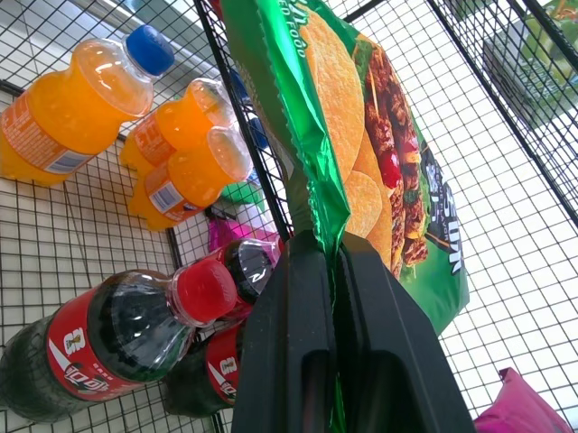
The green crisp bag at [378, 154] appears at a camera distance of 14.1cm.
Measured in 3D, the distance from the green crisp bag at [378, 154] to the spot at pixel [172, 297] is 12.4cm.
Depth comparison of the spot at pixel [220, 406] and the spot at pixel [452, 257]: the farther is the spot at pixel [220, 406].
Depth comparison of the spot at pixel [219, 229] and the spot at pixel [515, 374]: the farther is the spot at pixel [219, 229].
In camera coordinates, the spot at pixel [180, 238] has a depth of 41.3cm.
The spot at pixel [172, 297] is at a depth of 18.4cm.
